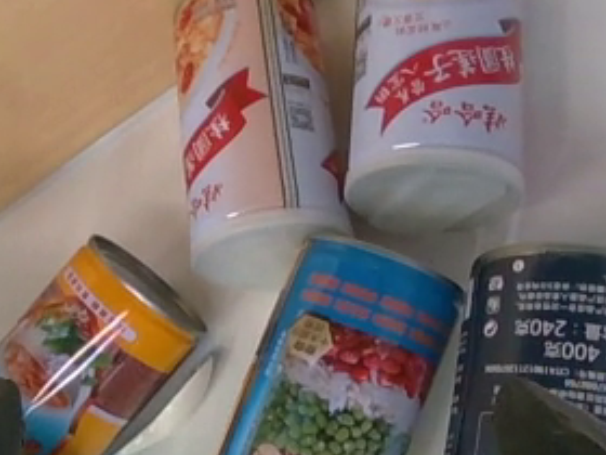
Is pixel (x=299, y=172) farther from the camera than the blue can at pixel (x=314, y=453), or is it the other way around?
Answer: Pixel (x=299, y=172).
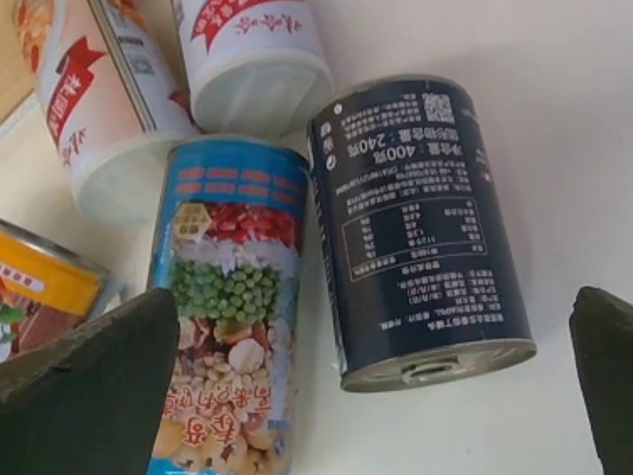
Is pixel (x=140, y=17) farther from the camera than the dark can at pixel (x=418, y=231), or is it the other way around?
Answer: Pixel (x=140, y=17).
